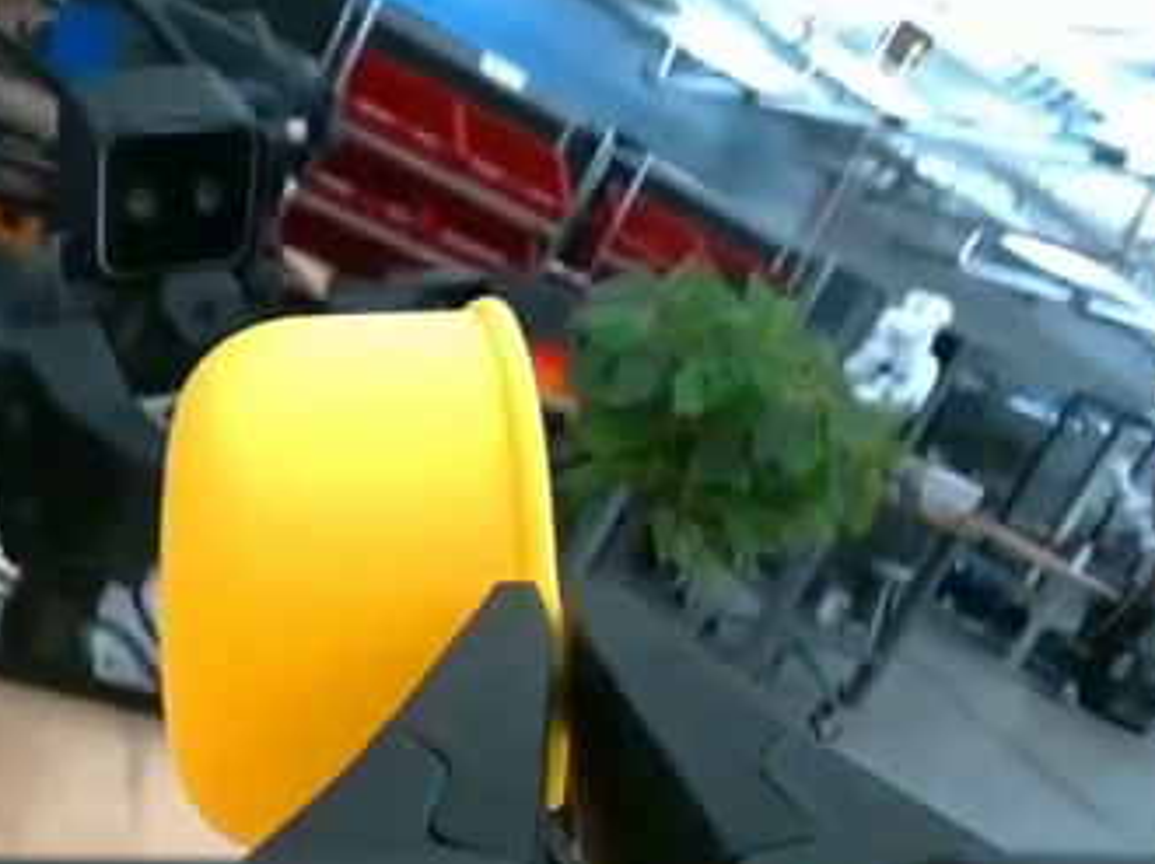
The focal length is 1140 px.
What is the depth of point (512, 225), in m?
4.663
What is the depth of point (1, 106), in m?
2.530
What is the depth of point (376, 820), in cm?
6.2
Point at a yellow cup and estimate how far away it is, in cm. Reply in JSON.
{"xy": [358, 456], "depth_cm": 11.4}
